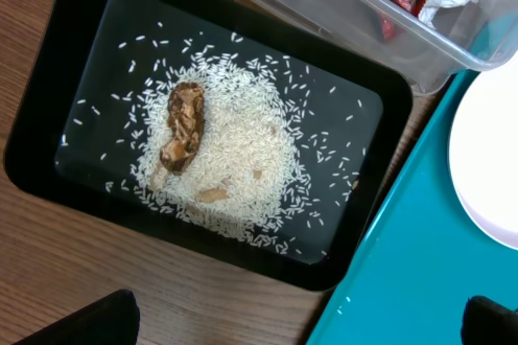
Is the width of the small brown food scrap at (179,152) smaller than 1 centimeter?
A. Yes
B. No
B

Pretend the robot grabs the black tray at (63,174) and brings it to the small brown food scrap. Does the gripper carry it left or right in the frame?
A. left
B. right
B

